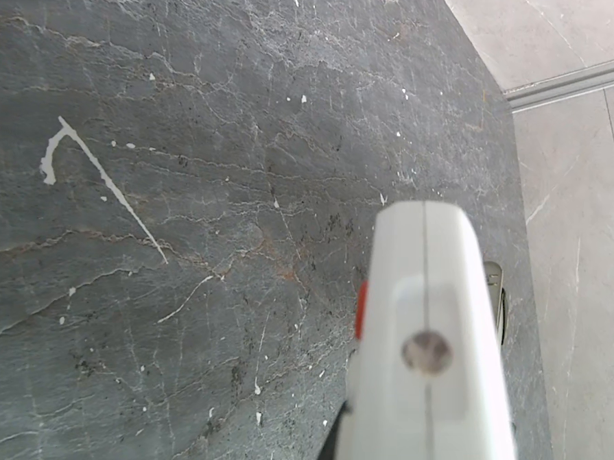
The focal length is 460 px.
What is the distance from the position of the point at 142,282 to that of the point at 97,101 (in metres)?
0.073

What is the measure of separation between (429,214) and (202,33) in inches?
8.36

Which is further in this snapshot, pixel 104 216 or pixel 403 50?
pixel 403 50

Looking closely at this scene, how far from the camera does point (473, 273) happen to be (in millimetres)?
76

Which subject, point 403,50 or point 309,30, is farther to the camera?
point 403,50

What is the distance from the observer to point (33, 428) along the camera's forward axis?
189mm

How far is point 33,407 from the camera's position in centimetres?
19.0

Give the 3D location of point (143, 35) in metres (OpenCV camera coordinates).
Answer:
(-0.074, -0.088, 0.234)

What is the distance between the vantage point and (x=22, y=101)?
7.63 inches

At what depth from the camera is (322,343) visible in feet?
1.006

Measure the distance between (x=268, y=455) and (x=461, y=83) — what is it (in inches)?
20.24

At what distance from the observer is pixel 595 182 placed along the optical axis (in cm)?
77.0

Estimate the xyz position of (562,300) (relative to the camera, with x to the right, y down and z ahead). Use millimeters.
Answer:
(465, 124, 780)

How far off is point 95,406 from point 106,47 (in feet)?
0.447

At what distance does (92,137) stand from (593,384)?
81.8 centimetres

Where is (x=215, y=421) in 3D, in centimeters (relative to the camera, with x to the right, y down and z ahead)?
(-3.8, 8.0, 24.2)

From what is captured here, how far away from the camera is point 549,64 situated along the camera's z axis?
77.7cm

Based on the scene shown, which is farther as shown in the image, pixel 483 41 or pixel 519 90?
pixel 519 90

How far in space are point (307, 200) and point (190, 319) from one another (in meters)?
0.106

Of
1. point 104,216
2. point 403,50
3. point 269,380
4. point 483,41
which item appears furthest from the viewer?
point 483,41

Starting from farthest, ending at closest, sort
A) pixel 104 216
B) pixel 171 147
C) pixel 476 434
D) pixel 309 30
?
pixel 309 30
pixel 171 147
pixel 104 216
pixel 476 434

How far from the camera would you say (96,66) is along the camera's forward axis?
21.5 centimetres

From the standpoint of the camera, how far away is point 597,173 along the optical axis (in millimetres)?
769
